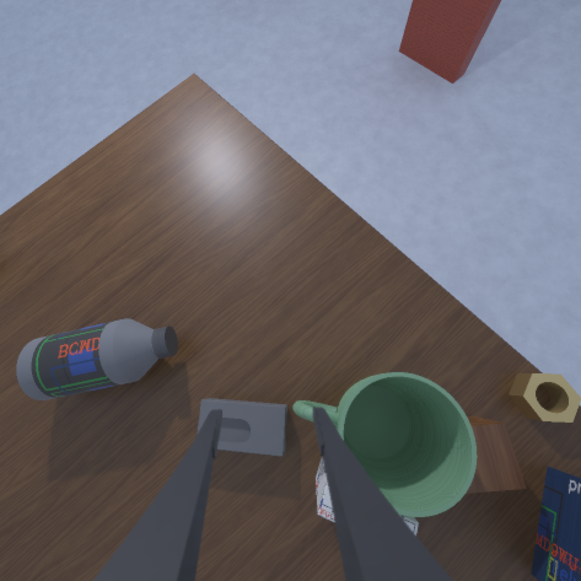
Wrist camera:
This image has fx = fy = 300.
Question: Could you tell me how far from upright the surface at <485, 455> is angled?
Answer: 90°.

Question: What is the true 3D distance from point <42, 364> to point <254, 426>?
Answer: 20 centimeters.

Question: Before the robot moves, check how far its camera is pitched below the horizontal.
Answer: 73°.

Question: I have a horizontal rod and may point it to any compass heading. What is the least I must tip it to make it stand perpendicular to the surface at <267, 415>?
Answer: 90°.

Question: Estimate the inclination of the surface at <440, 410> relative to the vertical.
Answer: 3°.

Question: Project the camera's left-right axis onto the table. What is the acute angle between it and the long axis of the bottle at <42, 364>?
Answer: 12°.

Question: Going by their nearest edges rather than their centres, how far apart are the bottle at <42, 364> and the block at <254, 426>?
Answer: 5 centimeters.

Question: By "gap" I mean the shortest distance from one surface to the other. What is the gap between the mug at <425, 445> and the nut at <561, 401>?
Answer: 9 centimeters.

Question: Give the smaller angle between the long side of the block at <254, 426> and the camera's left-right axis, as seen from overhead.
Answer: 3°.

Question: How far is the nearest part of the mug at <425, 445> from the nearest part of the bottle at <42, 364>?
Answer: 13 centimeters.

